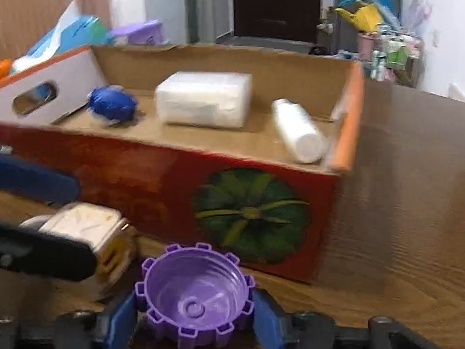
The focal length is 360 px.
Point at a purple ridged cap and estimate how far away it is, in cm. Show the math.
Pixel: (195, 295)
Opposite edges: (141, 276), (246, 319)
Apparent size = √((246 - 141)² + (319 - 276)²) = 113 px
Real size ≈ 4.4 cm
Depth = focal length × real size / apparent size = 360 × 4.4 / 113 = 14.0 cm
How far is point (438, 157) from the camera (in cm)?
28.8
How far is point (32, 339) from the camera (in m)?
0.083
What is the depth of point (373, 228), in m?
0.215
